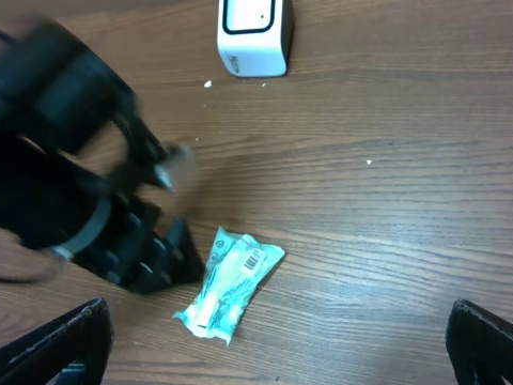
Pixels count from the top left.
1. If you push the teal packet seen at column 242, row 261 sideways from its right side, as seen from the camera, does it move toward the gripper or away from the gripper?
away from the gripper
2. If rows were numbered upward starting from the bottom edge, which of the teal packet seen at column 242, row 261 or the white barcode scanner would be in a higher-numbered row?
the white barcode scanner
